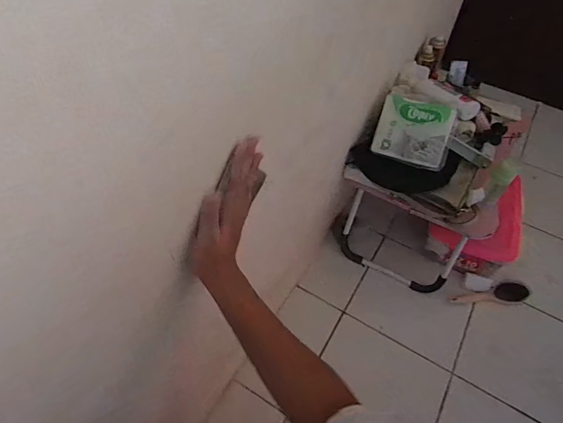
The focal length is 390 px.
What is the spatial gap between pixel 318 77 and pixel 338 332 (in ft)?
2.324

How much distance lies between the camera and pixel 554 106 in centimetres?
181.0

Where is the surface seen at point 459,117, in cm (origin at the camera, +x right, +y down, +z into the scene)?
(44.0, -23.1, 96.4)

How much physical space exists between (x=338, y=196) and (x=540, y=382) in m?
0.740

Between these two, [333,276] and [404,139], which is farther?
[333,276]

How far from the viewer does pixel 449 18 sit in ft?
5.630

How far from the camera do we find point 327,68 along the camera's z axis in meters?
0.641

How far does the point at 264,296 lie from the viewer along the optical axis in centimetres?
108.0

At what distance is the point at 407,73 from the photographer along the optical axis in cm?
109.2

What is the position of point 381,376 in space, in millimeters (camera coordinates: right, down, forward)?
(261, 432, 1022)

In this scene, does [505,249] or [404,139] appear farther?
[505,249]

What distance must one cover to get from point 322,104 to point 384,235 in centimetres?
67.0

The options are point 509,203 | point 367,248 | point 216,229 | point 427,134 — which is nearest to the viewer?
point 216,229

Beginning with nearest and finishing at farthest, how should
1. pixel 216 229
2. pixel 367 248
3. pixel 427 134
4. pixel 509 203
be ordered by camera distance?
pixel 216 229 < pixel 427 134 < pixel 509 203 < pixel 367 248

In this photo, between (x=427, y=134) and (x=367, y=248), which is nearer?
(x=427, y=134)

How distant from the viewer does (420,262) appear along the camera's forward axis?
1220mm

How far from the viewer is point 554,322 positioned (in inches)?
44.13

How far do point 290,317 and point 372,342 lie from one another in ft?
0.755

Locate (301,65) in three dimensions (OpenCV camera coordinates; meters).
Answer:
(0.031, -0.220, 0.589)

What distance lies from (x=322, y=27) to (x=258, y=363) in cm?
46.8

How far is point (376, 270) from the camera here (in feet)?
3.809

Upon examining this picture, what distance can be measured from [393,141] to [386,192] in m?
0.127

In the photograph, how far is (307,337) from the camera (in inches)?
42.68
